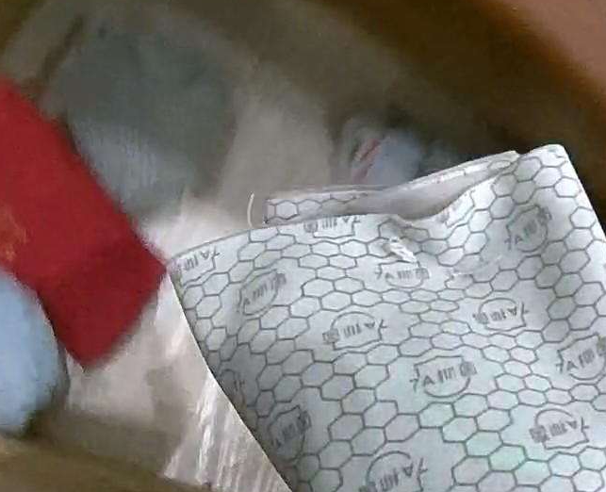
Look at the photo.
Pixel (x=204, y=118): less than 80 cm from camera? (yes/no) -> Yes
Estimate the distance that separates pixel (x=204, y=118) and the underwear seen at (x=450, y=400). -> Around 25.8 cm, point to point.
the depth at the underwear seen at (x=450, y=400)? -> Somewhere near 8.9 cm.
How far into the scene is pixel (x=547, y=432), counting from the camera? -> Estimated at 8.2 cm.
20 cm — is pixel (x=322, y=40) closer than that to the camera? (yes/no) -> No
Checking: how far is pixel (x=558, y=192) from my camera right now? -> Close to 10.7 cm.
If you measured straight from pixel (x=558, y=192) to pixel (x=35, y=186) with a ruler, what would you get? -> About 20.7 cm, straight-line.
